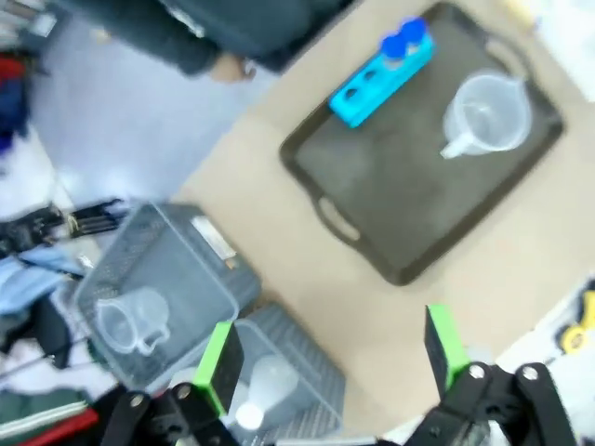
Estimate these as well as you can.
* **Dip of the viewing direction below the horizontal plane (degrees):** 74
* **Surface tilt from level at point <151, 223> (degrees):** 88
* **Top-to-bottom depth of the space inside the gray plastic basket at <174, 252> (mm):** 122
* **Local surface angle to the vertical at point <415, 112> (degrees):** 90
